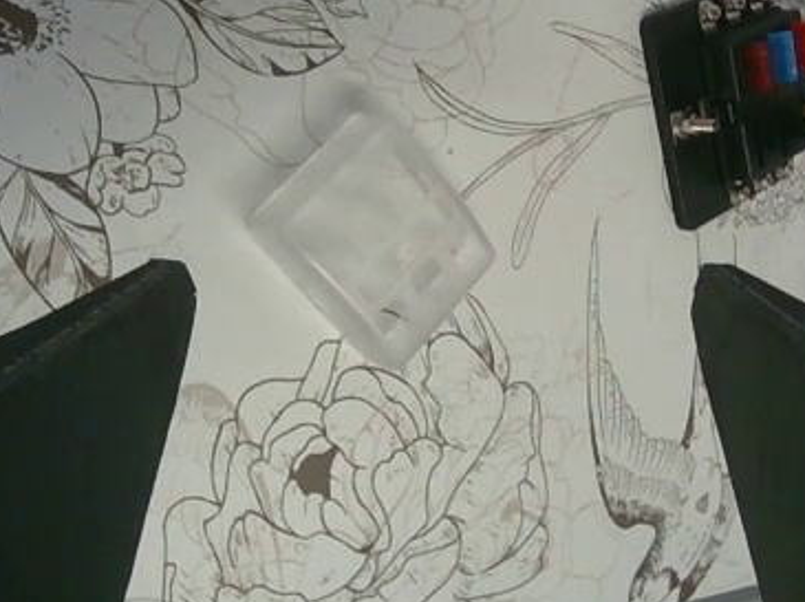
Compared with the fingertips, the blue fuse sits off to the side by 130 millimeters right.
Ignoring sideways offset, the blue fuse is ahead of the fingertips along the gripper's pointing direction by 162 millimeters.
